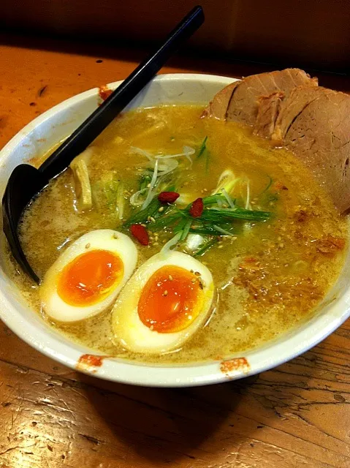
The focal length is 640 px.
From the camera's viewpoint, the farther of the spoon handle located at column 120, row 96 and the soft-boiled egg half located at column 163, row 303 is the spoon handle.
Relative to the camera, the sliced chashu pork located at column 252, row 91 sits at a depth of 381 mm.
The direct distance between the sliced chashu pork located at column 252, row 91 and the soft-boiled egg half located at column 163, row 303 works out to 156 mm.
